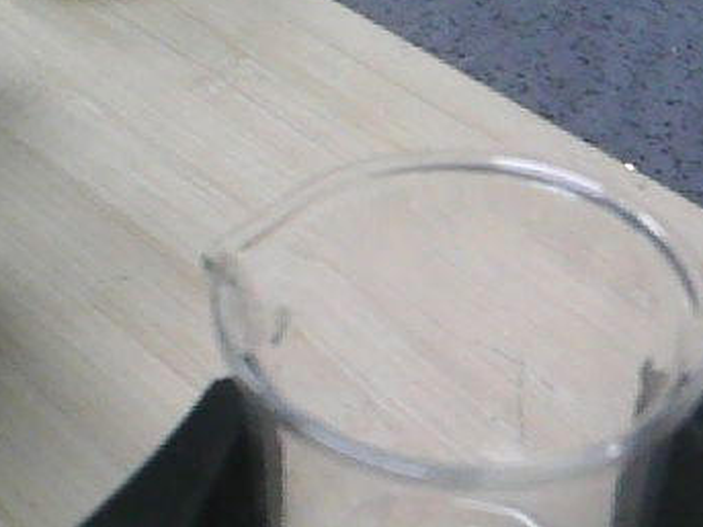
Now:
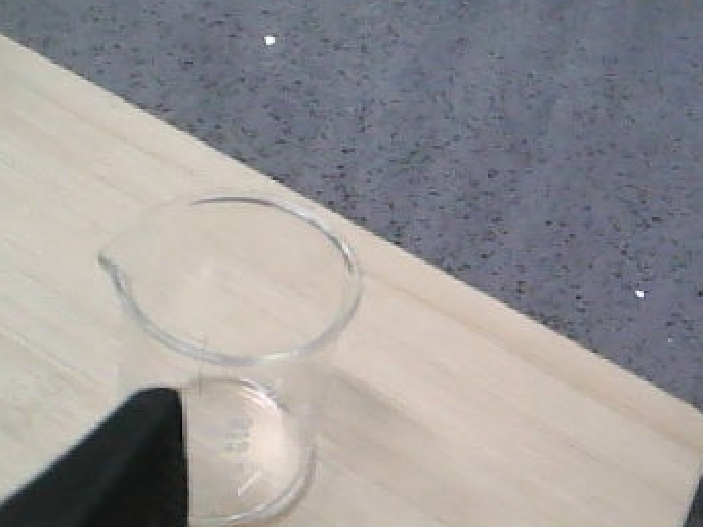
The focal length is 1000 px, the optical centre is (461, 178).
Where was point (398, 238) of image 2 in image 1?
out of view
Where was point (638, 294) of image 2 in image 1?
out of view
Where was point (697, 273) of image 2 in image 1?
out of view
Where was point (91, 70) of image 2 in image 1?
[378, 10]
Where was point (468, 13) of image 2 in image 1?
out of view
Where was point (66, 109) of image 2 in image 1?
[356, 61]
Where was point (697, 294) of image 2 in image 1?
out of view
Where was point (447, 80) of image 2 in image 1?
out of view
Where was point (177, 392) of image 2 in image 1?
on the gripper
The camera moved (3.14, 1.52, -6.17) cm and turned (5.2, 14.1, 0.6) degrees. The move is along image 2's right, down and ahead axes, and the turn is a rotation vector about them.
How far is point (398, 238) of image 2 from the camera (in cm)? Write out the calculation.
Same point in image 1: out of view, so can't triangulate
Estimated depth ≈ 34.8 cm
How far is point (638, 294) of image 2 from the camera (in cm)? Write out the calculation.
Same point in image 1: out of view, so can't triangulate
Estimated depth ≈ 35.5 cm
